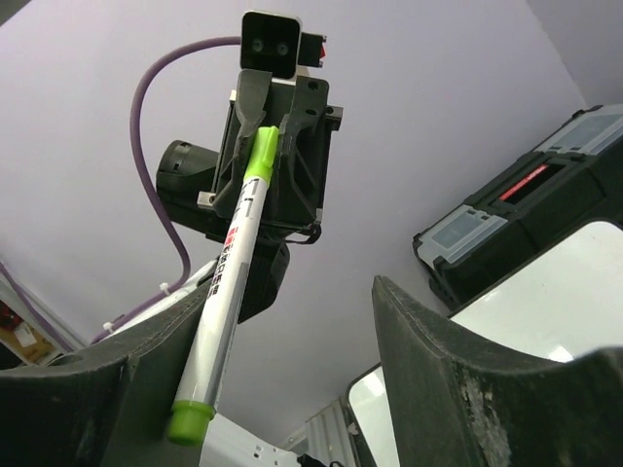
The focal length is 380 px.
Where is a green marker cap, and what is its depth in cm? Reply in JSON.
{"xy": [191, 418], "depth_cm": 9.2}
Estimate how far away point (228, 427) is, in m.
0.48
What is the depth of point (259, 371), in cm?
78.5
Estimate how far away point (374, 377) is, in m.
0.53
